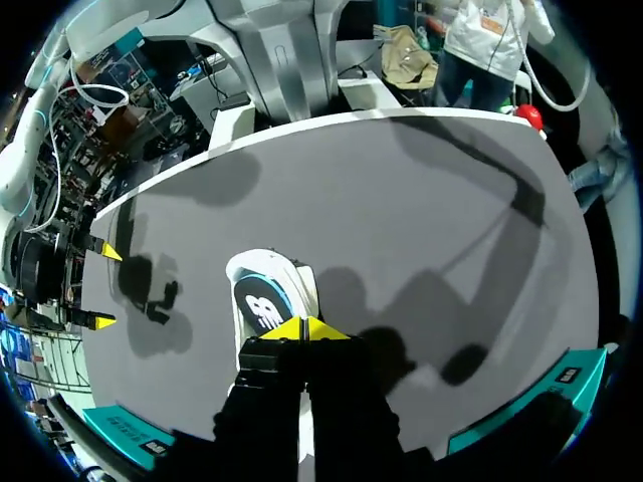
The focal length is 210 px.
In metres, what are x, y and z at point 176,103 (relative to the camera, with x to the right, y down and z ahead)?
(-1.296, -1.280, 1.363)

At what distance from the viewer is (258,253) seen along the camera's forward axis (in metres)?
0.20

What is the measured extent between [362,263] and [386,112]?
1.141 feet

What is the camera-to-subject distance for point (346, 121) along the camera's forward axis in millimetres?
398

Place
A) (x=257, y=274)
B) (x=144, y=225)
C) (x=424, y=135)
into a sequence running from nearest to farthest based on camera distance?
(x=257, y=274), (x=424, y=135), (x=144, y=225)

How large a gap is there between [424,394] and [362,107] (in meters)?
0.88

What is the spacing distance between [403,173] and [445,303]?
224 mm

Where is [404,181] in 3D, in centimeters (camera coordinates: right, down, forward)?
(15.1, -10.0, 32.7)

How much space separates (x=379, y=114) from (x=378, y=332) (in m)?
0.43

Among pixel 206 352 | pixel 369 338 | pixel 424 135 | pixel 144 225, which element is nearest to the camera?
pixel 369 338

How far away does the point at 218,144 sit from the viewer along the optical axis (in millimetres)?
753

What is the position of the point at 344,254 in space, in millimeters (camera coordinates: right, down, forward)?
(42, 20, 302)

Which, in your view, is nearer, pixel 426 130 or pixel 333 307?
pixel 333 307

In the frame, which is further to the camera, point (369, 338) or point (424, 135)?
point (424, 135)

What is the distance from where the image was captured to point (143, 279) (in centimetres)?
34.7

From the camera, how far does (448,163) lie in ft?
1.07

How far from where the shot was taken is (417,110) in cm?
38.8

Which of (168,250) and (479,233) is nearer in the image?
(479,233)

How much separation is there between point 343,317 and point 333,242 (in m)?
0.11

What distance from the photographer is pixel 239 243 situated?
1.099ft

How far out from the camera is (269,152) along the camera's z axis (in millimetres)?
396

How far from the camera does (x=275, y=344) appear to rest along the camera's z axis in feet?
0.22

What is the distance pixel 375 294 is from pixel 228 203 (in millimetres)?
296
